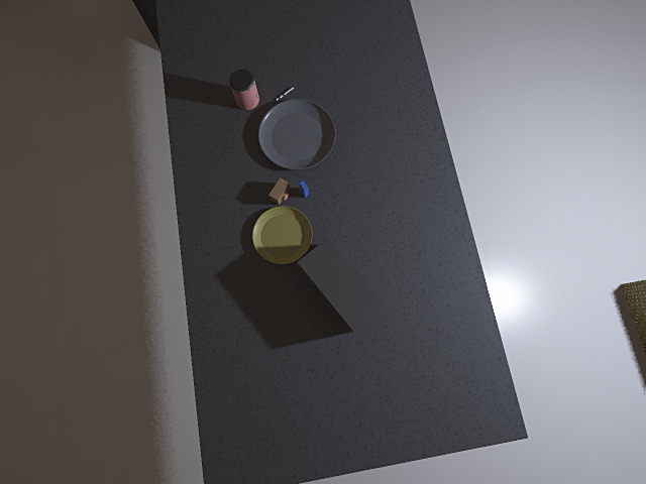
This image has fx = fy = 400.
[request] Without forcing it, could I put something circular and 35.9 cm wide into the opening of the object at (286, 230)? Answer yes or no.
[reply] no
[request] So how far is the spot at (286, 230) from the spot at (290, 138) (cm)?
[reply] 29.9 cm
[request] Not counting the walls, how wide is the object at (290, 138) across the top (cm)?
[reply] 23.5 cm
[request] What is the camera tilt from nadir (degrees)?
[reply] 13°
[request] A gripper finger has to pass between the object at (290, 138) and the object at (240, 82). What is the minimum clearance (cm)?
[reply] 5.0 cm
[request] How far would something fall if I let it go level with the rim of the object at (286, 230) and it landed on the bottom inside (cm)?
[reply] 1.4 cm
